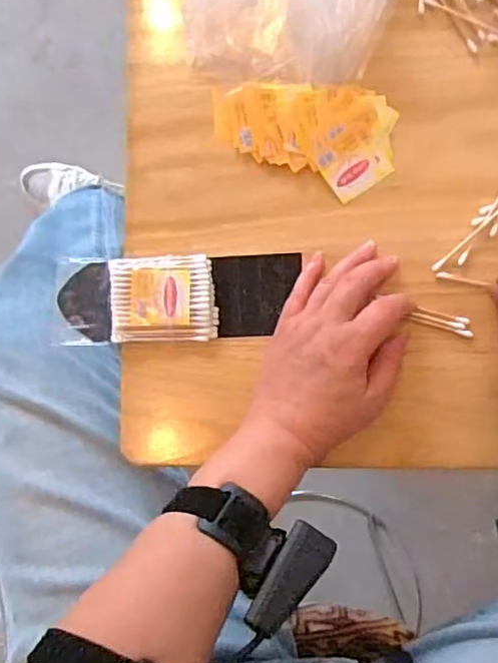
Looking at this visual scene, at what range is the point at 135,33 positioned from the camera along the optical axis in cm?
49.2

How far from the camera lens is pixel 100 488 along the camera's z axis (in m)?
0.487

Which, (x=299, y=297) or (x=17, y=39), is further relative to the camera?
(x=17, y=39)

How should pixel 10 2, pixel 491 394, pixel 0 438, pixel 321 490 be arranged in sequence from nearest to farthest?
pixel 491 394 < pixel 0 438 < pixel 321 490 < pixel 10 2

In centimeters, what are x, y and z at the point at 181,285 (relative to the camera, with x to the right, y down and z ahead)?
(-4.7, -3.1, 46.2)

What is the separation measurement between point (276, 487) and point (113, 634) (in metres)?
0.126

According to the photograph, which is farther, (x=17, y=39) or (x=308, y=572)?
(x=17, y=39)

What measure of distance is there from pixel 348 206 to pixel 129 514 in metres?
0.293

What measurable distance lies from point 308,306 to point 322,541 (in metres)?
0.161

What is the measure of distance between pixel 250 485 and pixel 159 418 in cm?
10.6

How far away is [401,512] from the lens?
94.1 centimetres

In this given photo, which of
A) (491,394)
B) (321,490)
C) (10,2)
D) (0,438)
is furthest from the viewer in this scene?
(10,2)

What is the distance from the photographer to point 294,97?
46.3cm

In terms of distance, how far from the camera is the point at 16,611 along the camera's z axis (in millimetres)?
464

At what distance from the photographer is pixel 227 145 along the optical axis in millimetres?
477

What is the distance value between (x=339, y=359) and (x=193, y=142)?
20.4 cm

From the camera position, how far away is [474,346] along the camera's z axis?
1.444ft

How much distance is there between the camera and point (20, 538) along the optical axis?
47.6 centimetres

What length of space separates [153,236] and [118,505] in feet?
0.693

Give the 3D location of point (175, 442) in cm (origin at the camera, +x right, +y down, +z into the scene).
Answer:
(-5.1, 8.3, 44.8)

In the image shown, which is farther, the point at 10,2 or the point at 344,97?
the point at 10,2

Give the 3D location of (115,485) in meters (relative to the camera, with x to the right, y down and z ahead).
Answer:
(-0.104, 0.125, 0.491)

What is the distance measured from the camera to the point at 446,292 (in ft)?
1.466
